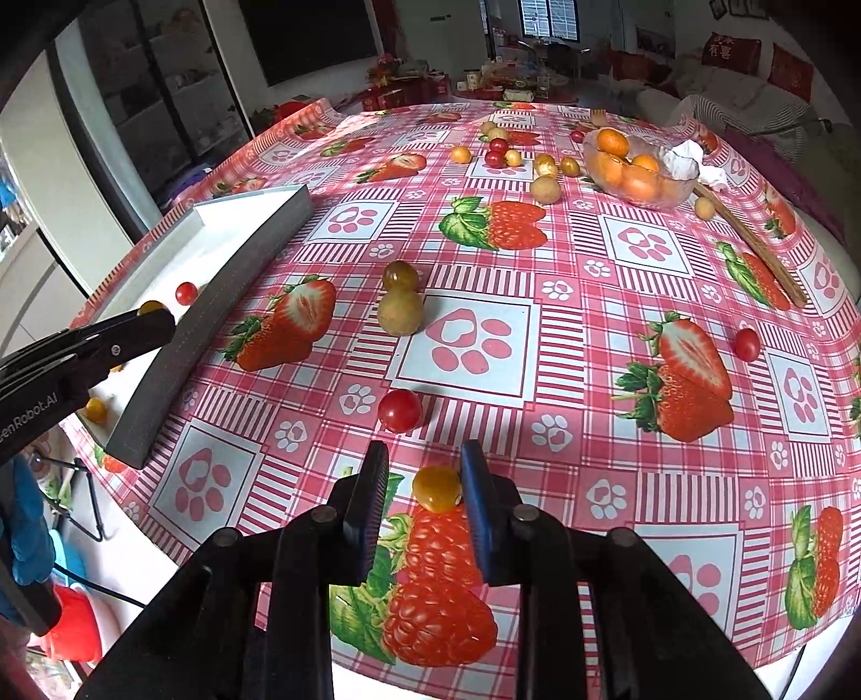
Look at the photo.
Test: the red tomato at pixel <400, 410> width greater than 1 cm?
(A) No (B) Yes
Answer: B
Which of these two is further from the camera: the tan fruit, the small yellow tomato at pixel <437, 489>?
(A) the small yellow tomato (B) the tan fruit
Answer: B
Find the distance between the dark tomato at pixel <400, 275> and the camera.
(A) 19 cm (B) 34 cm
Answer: A
